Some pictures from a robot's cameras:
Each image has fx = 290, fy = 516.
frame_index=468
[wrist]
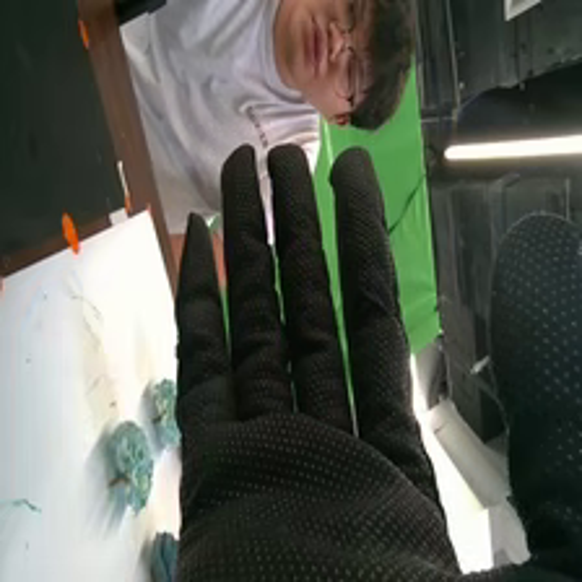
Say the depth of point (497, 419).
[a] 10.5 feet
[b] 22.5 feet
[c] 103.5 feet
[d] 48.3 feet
a

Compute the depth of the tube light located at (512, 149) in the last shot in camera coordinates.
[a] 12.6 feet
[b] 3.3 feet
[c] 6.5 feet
c

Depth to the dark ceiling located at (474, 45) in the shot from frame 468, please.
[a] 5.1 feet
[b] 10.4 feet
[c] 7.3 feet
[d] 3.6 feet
c

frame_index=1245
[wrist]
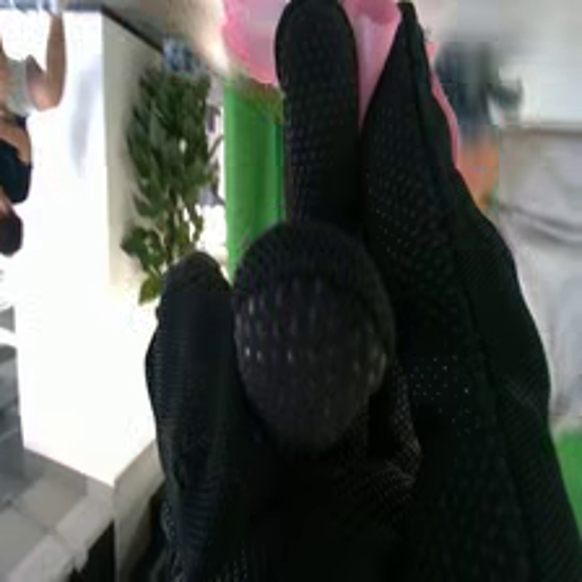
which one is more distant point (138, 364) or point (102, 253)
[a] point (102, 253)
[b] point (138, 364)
b

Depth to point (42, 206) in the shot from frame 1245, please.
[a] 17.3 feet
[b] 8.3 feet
b

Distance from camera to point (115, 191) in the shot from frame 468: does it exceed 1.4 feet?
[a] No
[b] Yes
a

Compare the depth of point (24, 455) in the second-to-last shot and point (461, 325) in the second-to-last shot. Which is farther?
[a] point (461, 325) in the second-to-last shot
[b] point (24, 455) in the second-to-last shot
a

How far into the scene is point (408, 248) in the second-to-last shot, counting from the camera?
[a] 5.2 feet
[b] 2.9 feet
a

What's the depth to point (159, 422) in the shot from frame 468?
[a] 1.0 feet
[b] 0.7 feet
a

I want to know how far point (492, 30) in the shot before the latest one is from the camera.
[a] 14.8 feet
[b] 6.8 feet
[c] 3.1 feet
b

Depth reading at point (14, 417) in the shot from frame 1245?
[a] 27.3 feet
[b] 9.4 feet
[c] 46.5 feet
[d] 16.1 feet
b

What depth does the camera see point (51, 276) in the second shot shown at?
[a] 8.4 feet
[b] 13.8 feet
a

